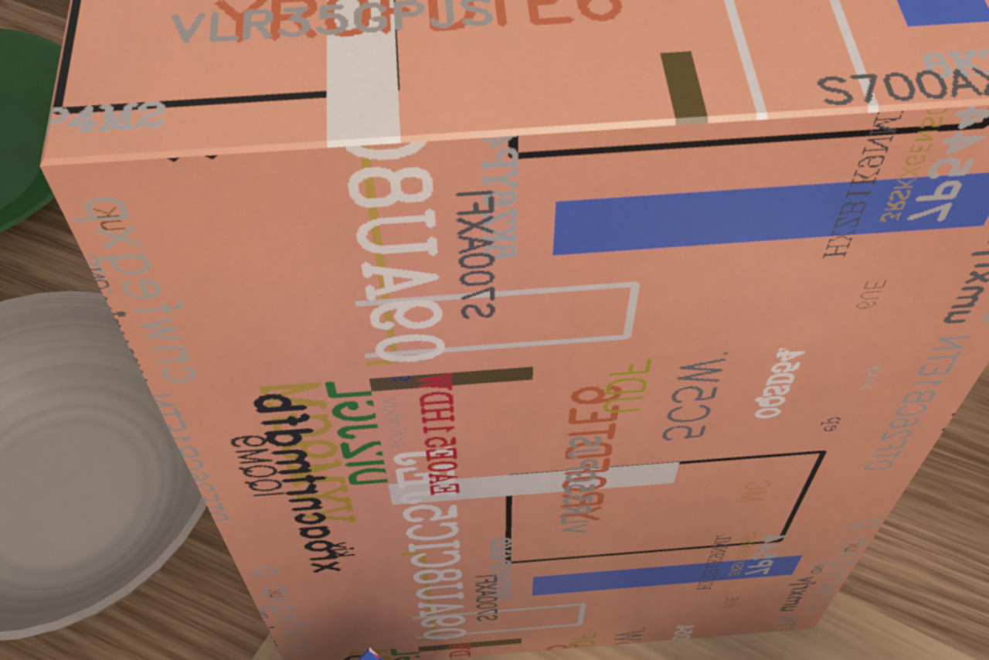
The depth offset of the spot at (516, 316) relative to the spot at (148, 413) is -9 inches.
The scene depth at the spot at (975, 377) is 11 inches.
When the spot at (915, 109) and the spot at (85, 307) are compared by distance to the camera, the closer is the spot at (915, 109).
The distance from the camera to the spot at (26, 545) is 17 inches.
